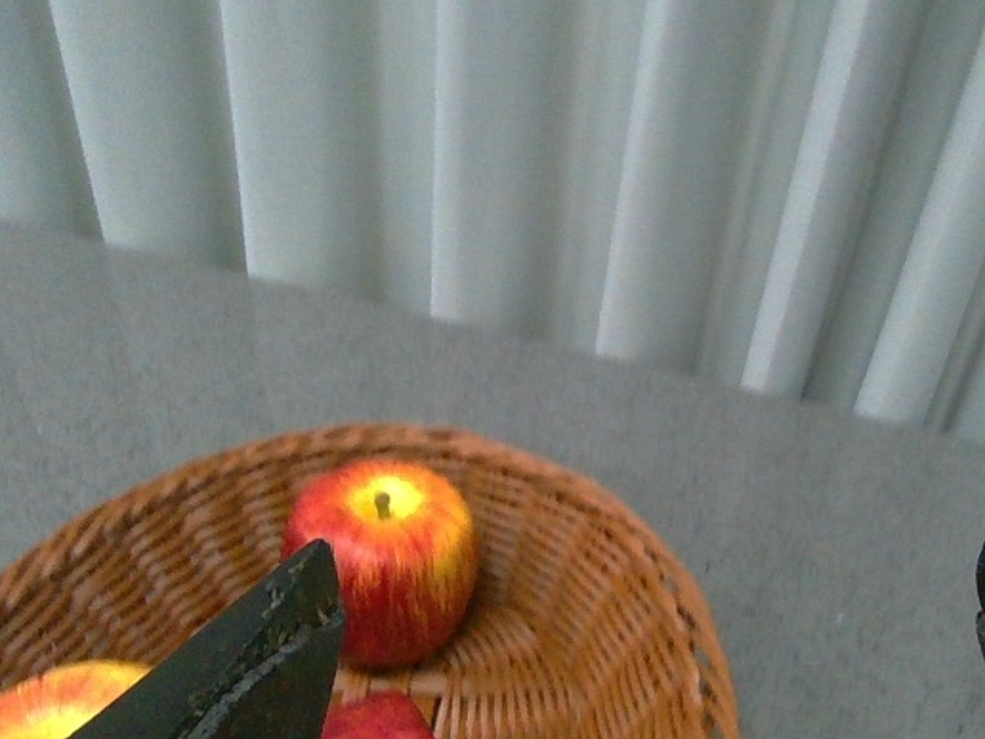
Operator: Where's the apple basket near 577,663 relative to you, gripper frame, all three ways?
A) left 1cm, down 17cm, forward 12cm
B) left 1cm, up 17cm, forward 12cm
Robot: A
